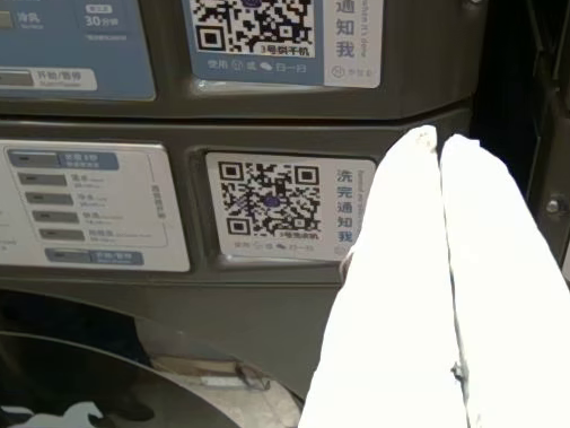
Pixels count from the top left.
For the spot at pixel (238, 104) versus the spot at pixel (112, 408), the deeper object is the spot at pixel (112, 408).
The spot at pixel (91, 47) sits thirty-nine centimetres from the camera.
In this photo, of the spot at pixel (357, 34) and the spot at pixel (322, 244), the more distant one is the spot at pixel (322, 244).
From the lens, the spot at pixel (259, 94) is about forty centimetres away.
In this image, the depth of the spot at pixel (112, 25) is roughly thirty-eight centimetres.
